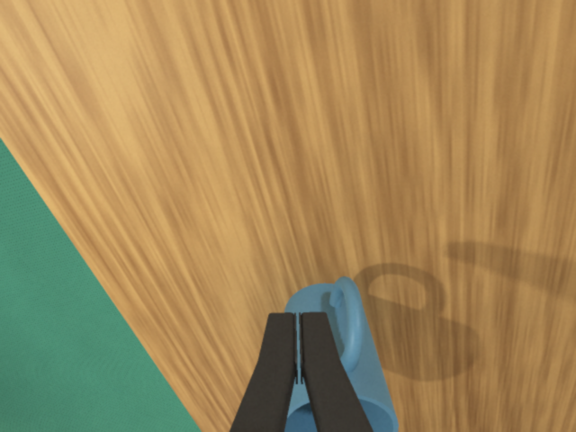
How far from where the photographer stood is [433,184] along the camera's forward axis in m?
0.194

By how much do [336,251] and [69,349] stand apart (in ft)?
5.874

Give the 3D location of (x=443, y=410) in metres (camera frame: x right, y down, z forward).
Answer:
(0.172, 0.216, 0.306)

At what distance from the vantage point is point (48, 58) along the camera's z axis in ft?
0.544

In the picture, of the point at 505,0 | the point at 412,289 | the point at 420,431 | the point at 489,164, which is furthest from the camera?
the point at 420,431

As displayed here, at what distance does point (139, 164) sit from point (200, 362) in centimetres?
20.5

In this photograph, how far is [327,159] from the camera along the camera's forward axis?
18.8 centimetres

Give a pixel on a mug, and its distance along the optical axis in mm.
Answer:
(360, 375), 162 mm

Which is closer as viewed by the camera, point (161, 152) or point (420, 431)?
point (161, 152)

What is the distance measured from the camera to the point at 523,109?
17.2 centimetres

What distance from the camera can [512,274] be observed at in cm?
22.5

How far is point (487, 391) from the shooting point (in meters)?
0.290

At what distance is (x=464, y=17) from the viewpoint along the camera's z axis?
15.3cm

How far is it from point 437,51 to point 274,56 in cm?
9.5

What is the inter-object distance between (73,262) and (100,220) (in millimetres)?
1253

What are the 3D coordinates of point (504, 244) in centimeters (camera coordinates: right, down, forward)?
(16.7, 2.2, 21.4)

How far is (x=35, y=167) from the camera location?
196mm

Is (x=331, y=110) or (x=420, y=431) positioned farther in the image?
(x=420, y=431)
